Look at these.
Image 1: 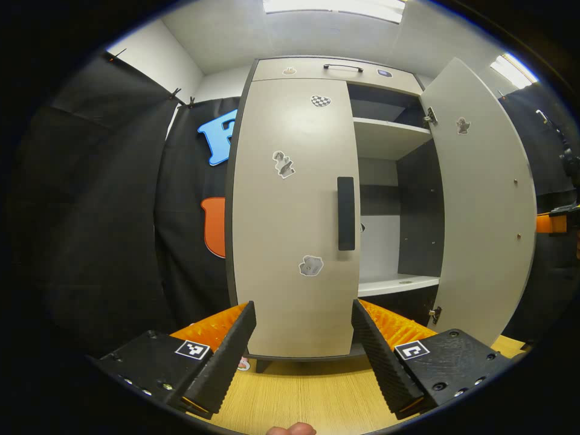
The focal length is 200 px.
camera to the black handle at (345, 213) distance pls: Roughly 0.313 meters.
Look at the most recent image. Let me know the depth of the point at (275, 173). 0.352 meters or so.
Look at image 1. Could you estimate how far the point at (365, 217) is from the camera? The camera is 0.602 meters from the point at (365, 217).
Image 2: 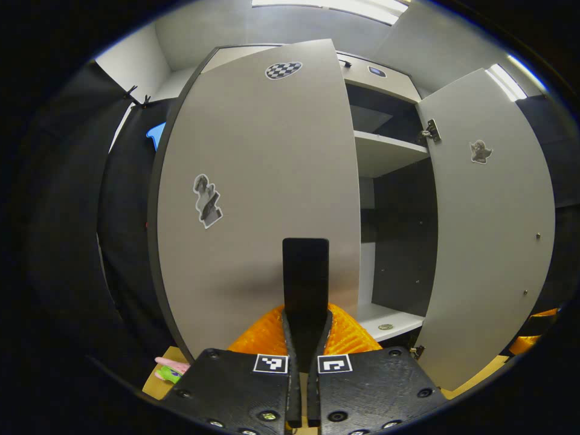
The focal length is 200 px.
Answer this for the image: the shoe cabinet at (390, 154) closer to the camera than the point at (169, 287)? no
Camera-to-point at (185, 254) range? It's 0.204 meters away.
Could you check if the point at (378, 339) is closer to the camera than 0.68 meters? yes
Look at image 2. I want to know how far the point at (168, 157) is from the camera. 0.203 meters, roughly.
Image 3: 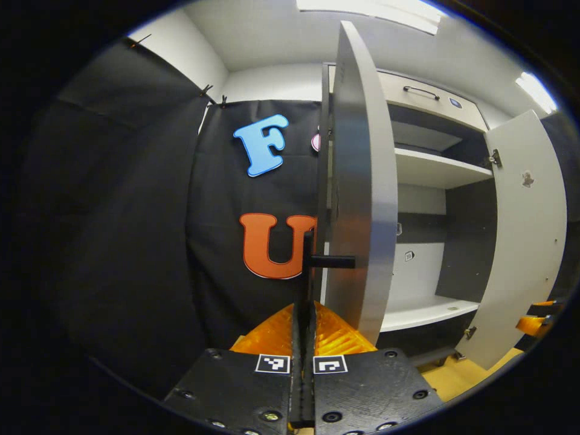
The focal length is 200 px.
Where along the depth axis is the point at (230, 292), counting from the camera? The camera is 0.701 meters from the point at (230, 292).
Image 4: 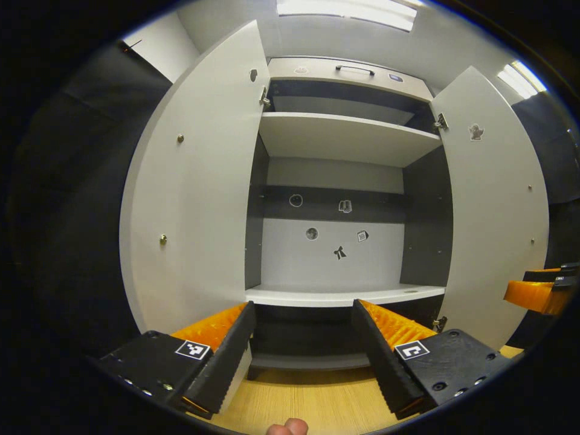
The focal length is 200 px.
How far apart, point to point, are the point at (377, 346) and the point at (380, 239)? Just about 0.543 meters.
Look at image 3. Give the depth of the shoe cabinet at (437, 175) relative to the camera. I'd say 0.382 meters.
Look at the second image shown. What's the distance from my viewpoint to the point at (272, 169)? Its depth is about 0.219 meters.
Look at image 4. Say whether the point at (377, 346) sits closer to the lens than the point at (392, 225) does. yes
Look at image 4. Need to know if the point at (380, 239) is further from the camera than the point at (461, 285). yes
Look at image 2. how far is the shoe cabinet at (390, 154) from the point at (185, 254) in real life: It's about 0.387 meters.
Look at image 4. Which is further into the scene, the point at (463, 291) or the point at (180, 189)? The point at (463, 291) lies farther out.
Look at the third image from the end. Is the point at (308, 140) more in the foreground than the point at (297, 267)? no
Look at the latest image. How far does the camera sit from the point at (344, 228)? 0.563 meters.
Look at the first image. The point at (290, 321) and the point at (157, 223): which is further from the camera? I'd go with the point at (157, 223).
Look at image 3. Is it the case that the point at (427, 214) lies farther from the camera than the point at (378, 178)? yes
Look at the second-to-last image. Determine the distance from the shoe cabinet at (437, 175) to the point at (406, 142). roughly 0.184 meters
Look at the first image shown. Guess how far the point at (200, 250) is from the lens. Approximately 0.743 meters.
